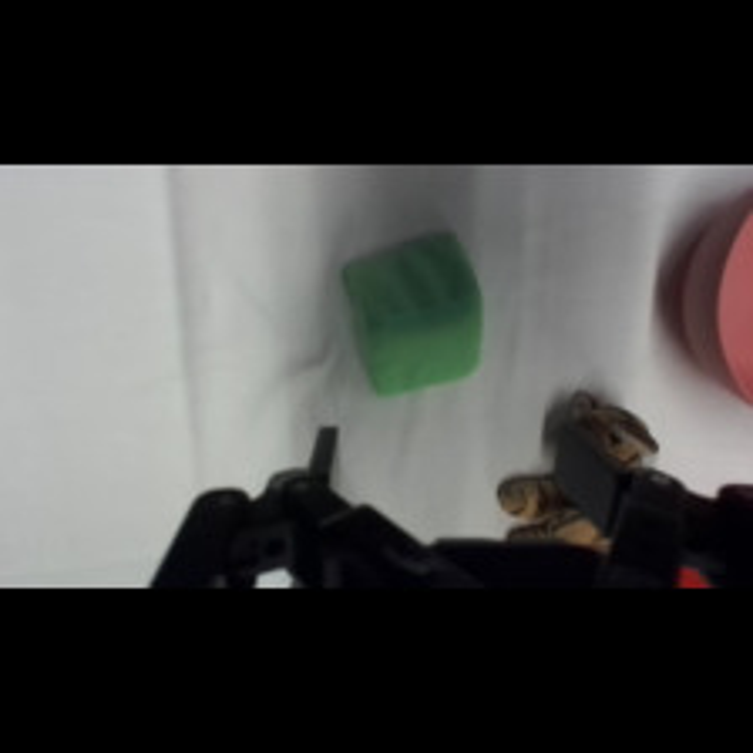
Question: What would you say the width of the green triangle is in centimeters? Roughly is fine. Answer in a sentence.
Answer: The green triangle has a width of 8 centimetres.

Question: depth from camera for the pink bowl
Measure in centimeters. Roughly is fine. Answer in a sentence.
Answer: Measured from the camera, the pink bowl is 24 centimetres away.

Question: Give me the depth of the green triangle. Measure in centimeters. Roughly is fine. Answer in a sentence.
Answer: Seen from the camera, the green triangle lies at a depth of 25 centimetres.

